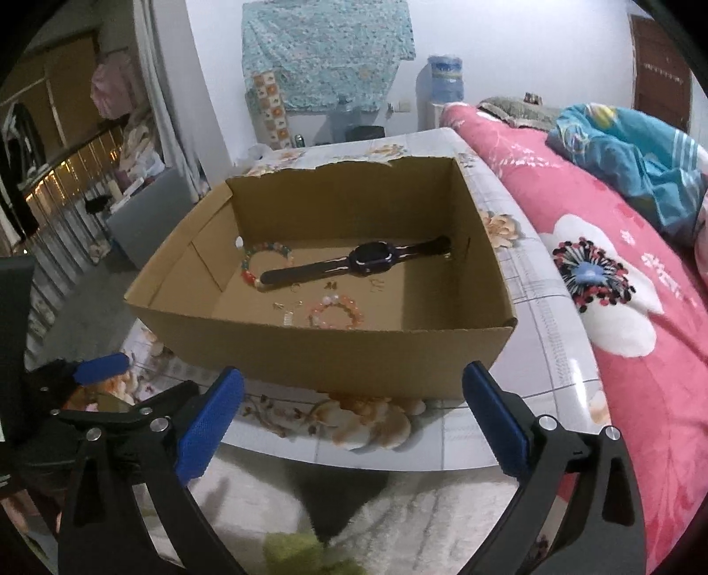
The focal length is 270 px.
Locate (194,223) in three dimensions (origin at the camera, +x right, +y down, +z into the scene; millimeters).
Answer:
(-183, -81, 275)

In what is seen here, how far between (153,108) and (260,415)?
6.773ft

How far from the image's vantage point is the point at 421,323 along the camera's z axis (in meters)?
0.260

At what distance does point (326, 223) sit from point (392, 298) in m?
0.140

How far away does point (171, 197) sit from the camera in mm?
1347

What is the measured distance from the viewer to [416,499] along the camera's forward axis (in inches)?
7.67

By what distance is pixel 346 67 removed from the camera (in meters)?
1.539

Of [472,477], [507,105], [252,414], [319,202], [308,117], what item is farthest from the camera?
[308,117]

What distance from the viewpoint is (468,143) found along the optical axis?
1.899 ft

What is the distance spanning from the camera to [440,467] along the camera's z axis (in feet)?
0.557

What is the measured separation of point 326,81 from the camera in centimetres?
163.7

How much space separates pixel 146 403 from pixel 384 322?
21.7 centimetres

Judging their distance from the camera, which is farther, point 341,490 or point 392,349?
point 341,490

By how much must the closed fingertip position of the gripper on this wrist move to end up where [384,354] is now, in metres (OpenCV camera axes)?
(0.018, -0.001, 0.022)

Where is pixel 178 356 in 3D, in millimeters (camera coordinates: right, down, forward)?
(-209, 78, 276)

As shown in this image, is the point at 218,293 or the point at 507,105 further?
the point at 507,105

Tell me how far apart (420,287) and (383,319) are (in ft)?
0.186

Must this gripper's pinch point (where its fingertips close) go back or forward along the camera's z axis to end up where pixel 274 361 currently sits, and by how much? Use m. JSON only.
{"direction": "forward", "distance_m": 0.061}

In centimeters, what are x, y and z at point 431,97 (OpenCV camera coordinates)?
(59.9, -145.6, 159.5)

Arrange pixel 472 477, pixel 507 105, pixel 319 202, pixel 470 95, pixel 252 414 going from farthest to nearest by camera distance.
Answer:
pixel 470 95 > pixel 507 105 > pixel 319 202 > pixel 252 414 > pixel 472 477

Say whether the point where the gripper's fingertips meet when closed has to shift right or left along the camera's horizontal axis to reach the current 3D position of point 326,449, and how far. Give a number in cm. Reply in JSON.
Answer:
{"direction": "left", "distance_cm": 2.1}

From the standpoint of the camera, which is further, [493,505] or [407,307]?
[407,307]

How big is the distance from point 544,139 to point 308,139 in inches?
75.50

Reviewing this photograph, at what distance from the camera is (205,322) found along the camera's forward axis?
0.161m

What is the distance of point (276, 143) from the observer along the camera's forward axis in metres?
1.889

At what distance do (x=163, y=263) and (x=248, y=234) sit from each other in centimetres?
16.5

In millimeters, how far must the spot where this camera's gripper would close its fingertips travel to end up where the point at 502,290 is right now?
91
